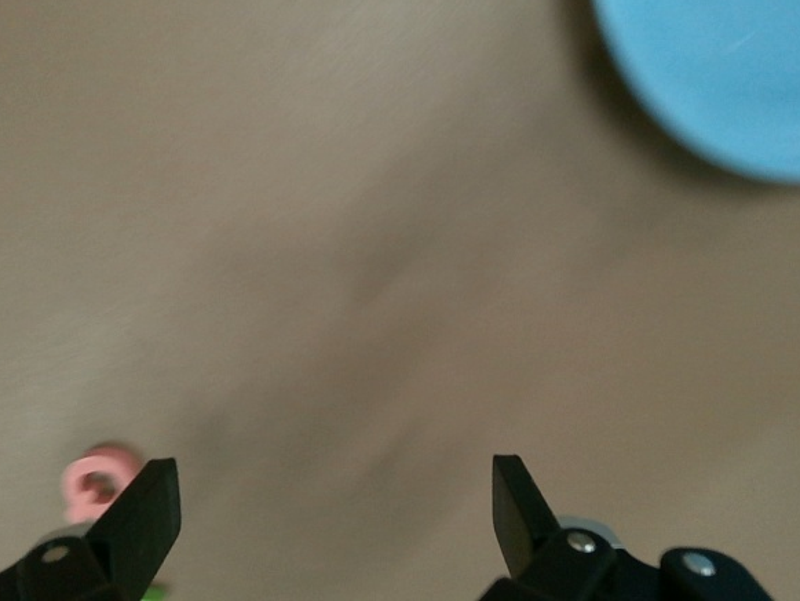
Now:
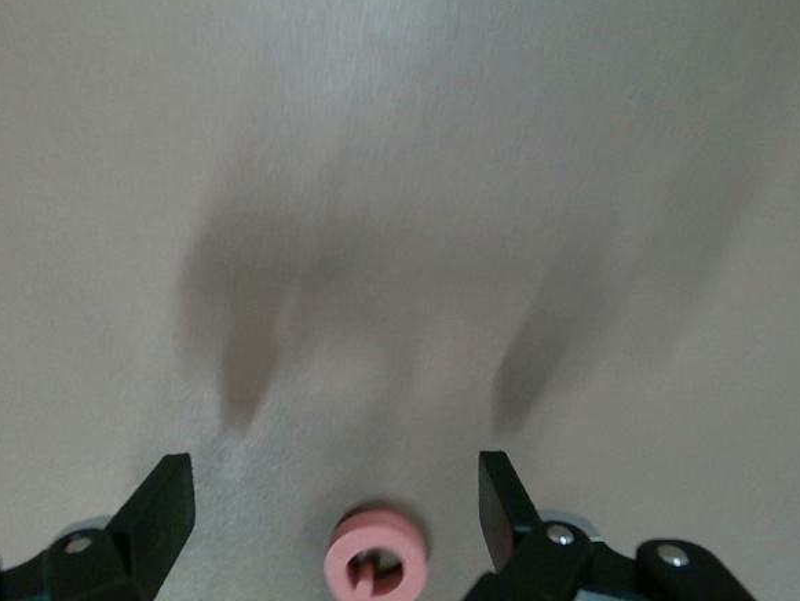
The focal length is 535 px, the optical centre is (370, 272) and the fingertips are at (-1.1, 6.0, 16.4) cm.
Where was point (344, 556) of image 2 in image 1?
[80, 471]
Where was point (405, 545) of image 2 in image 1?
[123, 474]
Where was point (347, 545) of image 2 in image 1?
[85, 465]
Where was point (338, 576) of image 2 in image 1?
[70, 482]
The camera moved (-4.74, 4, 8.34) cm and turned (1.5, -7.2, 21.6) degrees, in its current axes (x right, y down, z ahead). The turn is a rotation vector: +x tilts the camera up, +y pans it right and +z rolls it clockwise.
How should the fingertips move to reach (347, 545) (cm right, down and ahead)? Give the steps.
Same point in image 1: (85, 465)
Lens distortion: small
With the camera's turn undone = (85, 465) rotated by (-1.5, 7.2, -21.6) degrees = (250, 547)
Disparity in x = 250 - 347 = -97 px
Pixels from centre = 250 - 370 = -120 px
Depth = (focal length · move right - pixels from centre · move ahead) / disparity = (535 · (-4.74) - (-120) · 8.34) / (-97) = (-2535.9 - (-1000.8)) / (-97) = -1535.1 / (-97) = 15.8 cm
Right of the camera = (x - centre x) · depth / focal length = (347 - 370) · 15.8 / 535 = -0.7 cm
Down from the camera = (y - centre y) · depth / focal length = (545 - 272) · 15.8 / 535 = 8.1 cm
Offset = (right, down, depth) - fingertips = (-0.7, 8.1, 15.8) - (-1.1, 6.0, 16.4) = (0.4, 2.1, -0.6) cm
Would closing now pinch that exact spot? no
